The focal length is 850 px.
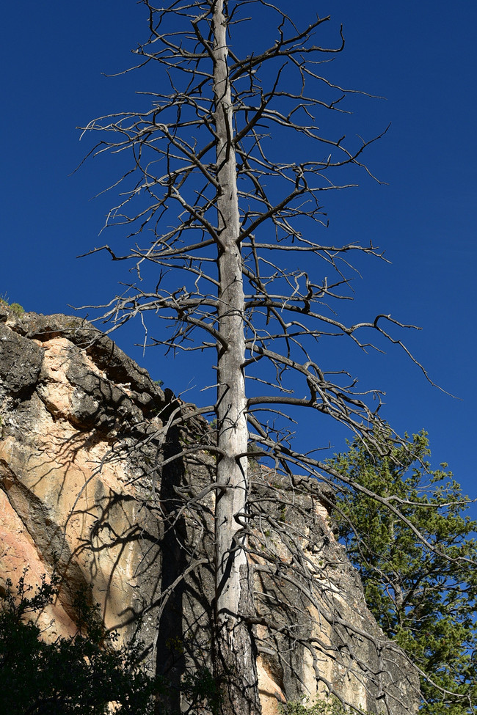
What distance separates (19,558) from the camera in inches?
356

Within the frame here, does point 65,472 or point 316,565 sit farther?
point 316,565

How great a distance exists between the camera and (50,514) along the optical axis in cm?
938

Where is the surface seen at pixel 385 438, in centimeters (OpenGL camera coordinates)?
(163, -89, -959)

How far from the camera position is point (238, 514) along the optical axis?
8.91 m

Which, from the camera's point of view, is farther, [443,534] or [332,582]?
[443,534]

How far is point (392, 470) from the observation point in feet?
78.1

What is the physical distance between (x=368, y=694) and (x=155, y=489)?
455 cm

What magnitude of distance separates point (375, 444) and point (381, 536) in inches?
502

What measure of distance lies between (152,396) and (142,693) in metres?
5.68

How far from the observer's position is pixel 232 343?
9944mm

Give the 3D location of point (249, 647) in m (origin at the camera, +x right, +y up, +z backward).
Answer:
(0.11, -2.90, -8.75)

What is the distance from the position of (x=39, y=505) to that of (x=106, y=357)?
2079 millimetres

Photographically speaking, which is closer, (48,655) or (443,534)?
(48,655)

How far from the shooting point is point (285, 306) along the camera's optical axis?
10116 mm

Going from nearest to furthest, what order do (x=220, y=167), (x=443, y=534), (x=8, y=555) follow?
(x=8, y=555) → (x=220, y=167) → (x=443, y=534)

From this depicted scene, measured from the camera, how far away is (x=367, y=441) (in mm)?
9762

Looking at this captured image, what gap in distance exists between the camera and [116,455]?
9658 millimetres

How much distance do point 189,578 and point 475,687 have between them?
12184 mm

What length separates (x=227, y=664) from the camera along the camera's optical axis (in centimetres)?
844

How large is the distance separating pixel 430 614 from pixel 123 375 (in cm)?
1520

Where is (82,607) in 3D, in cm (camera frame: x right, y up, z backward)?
(-162, -259, -902)

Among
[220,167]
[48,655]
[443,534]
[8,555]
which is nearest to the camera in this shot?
[48,655]
